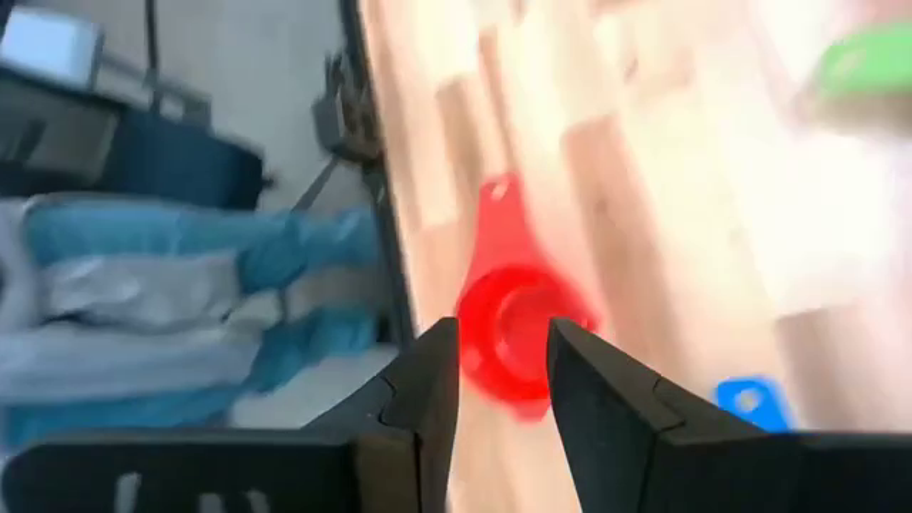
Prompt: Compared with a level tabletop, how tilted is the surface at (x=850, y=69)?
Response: approx. 26 degrees

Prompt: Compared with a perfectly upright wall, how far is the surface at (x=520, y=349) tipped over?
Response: approx. 78 degrees

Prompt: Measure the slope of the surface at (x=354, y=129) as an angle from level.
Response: approx. 86 degrees

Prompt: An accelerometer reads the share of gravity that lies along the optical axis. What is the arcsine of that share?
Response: approx. 63 degrees

